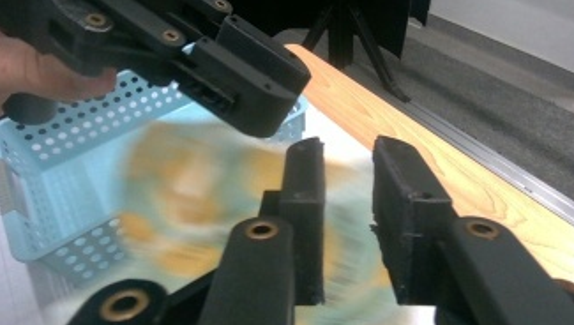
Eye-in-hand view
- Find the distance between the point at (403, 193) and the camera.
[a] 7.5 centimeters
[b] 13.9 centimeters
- a
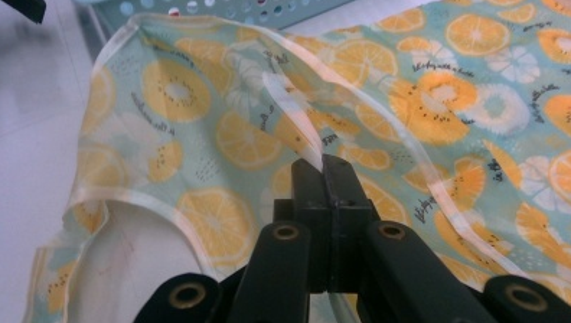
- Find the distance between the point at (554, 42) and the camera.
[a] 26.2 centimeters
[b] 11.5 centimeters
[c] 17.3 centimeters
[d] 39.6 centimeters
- a
